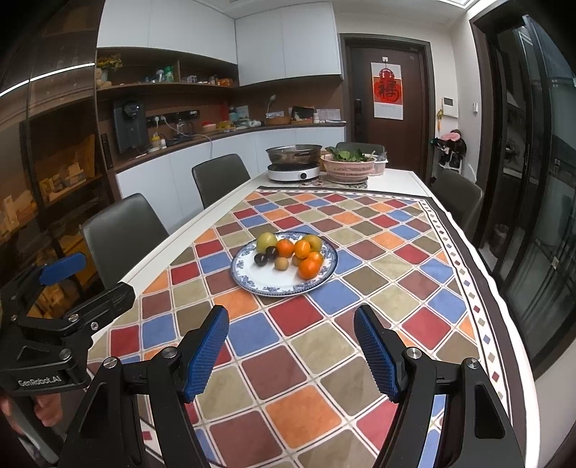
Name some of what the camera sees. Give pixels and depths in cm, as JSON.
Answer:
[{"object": "blue-and-white plate", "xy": [266, 281], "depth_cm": 41.4}]

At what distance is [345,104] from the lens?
6.160 feet

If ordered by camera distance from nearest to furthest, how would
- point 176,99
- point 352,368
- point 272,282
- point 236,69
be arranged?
point 352,368, point 272,282, point 176,99, point 236,69

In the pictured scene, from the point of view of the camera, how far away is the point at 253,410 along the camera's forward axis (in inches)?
8.39

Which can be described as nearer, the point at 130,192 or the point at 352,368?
the point at 352,368

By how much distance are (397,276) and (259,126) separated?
2255 millimetres

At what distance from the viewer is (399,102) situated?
181.2 cm

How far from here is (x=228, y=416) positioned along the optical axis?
20.4 cm

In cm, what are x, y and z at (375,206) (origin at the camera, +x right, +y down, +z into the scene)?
(28.0, -14.0, 69.4)

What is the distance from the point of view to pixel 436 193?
800 mm

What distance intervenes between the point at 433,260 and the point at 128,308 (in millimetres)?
529

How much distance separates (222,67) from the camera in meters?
1.587

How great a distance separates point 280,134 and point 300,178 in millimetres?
1334

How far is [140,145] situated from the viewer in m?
1.156

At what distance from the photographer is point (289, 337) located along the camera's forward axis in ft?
1.014

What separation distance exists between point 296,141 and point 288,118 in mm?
303

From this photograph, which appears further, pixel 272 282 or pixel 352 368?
pixel 272 282

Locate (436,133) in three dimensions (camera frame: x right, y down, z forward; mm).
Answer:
(1516, -1204, 1724)
